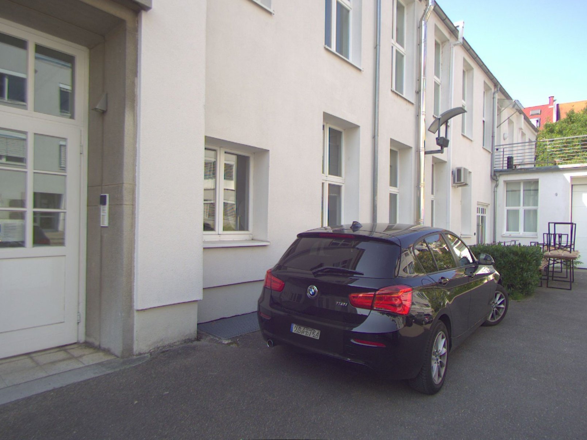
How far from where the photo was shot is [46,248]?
380cm

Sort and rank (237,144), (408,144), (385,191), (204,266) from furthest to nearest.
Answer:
1. (408,144)
2. (385,191)
3. (237,144)
4. (204,266)

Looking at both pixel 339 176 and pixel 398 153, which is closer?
pixel 339 176

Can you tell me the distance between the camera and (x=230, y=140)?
5.29m

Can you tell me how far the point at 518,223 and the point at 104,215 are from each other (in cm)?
1737

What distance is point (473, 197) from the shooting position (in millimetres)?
14872

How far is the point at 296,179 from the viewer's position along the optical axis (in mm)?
6448

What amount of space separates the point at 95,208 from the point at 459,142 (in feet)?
42.6

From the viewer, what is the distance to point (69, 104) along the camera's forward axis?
156 inches

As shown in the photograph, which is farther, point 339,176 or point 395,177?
point 395,177

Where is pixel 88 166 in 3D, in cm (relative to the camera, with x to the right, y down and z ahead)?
(-233, -59, 409)

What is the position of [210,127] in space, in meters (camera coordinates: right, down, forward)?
(-1.16, -1.25, 5.06)

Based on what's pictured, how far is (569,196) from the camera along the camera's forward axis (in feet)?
50.5

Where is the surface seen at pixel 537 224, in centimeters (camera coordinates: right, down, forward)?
(1035, 18, 1547)

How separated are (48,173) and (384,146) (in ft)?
23.5

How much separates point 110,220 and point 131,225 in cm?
21

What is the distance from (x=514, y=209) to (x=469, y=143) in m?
4.54

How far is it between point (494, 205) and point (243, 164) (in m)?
14.4

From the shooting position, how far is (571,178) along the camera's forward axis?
50.1 feet

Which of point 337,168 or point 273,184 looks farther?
point 337,168

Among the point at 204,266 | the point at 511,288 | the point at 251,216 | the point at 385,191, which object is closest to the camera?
the point at 204,266

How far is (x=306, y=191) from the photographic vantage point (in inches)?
262

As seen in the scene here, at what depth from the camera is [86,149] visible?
405cm
